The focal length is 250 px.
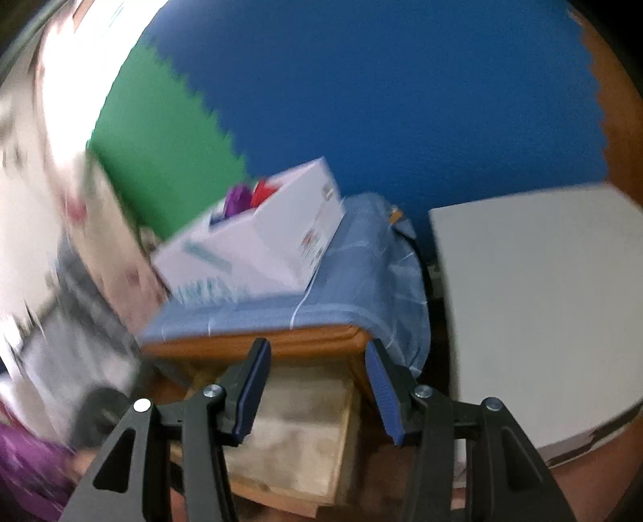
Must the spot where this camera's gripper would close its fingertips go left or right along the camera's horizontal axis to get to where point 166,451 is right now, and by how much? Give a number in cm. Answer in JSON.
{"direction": "left", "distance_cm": 5.3}

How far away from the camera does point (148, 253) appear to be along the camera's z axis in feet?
2.79

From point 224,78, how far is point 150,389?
4.608 ft

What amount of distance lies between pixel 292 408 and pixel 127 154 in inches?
37.74

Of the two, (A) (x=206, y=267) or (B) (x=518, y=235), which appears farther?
(A) (x=206, y=267)

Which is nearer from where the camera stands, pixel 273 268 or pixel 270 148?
pixel 273 268

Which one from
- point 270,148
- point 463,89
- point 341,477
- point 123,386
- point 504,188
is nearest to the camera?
point 341,477

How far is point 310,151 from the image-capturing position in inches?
20.26

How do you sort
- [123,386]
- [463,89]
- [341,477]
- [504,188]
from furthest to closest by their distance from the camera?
1. [123,386]
2. [504,188]
3. [463,89]
4. [341,477]

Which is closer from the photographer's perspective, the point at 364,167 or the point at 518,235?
the point at 518,235

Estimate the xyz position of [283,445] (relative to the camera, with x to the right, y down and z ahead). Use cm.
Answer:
(-5.9, 29.3, 35.3)

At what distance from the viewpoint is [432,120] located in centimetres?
38.6

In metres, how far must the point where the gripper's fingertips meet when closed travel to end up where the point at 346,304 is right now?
0.11

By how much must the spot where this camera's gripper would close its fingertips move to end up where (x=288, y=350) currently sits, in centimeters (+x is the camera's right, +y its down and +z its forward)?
(-3.1, 3.9, 11.7)

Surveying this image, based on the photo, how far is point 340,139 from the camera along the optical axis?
18.80 inches

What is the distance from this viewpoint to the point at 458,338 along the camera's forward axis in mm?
187

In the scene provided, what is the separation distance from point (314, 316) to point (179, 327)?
22.4cm

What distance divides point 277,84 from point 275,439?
0.72m

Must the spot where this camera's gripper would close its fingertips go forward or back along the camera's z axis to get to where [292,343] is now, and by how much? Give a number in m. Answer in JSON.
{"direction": "forward", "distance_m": 0.113}

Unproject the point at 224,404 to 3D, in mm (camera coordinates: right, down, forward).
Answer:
(-33, 45, 74)

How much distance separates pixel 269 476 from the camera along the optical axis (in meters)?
0.31

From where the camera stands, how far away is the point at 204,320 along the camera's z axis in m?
0.31

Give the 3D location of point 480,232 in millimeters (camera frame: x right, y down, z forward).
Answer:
(222, -61, 279)

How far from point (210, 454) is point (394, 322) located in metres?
0.23

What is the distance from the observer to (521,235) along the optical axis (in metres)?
0.24

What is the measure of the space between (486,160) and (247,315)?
0.55 m

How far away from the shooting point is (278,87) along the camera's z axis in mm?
421
